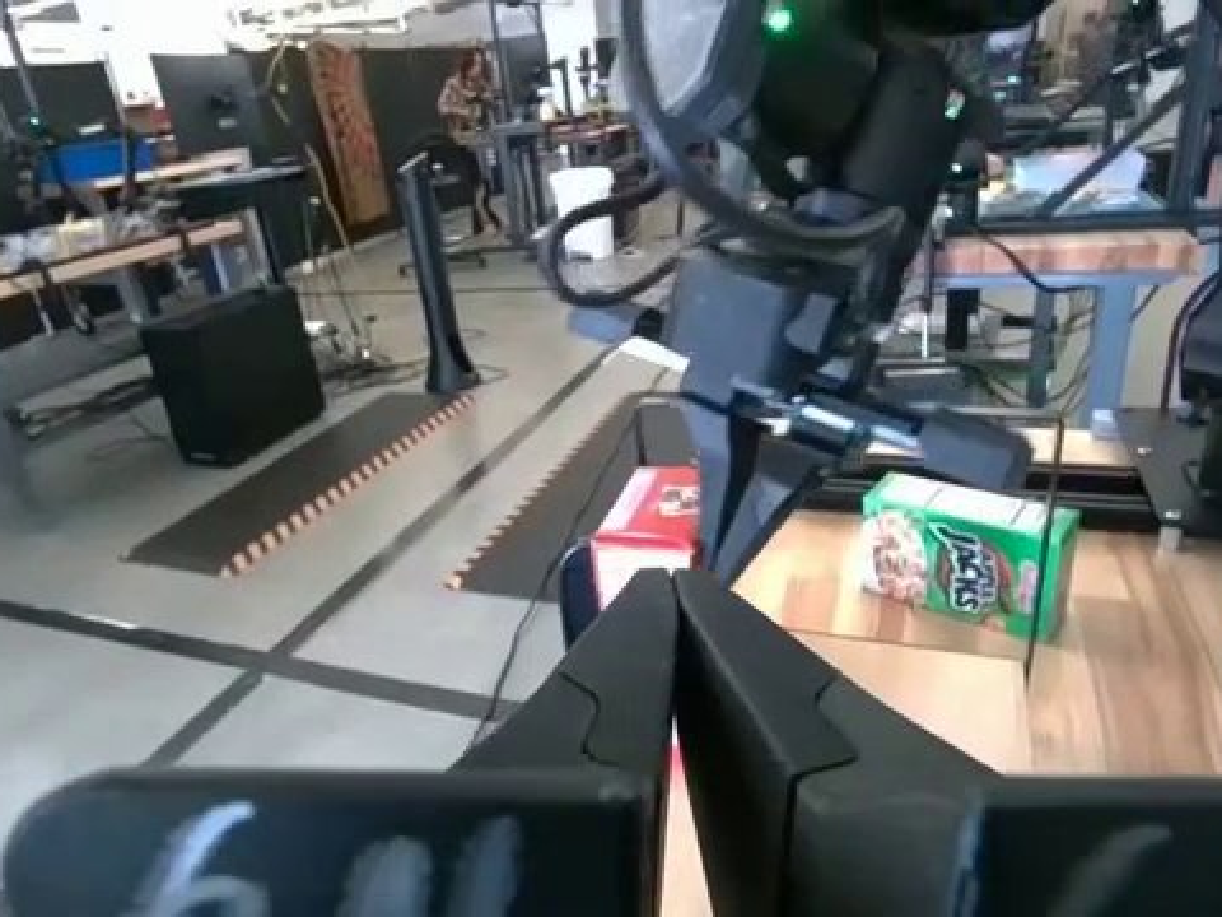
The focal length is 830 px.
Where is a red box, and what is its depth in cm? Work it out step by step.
Position in the image: (645, 533)
Edges: (594, 536), (696, 536)
Size in the image = 696 - 594 = 102 px
True size ~ 4.2 cm
Distance from the camera = focal length * true size / size in the image = 830 * 4.2 / 102 = 34.2 cm
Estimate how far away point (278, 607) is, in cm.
227.7
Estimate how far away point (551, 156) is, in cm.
548.5
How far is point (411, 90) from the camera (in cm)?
542.4
